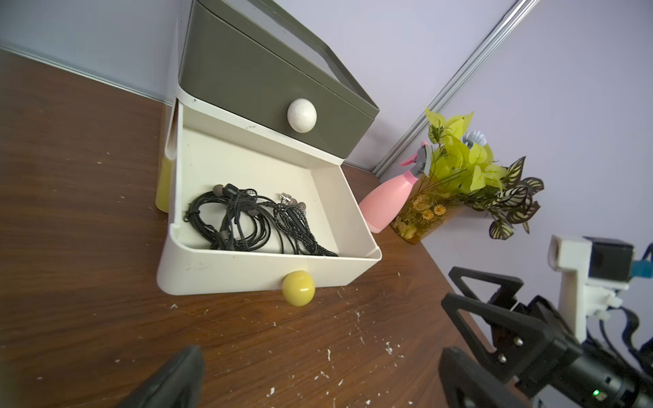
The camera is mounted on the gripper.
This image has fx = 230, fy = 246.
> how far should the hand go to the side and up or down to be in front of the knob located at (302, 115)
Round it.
left 2 centimetres and up 7 centimetres
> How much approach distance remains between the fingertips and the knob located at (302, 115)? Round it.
18 centimetres
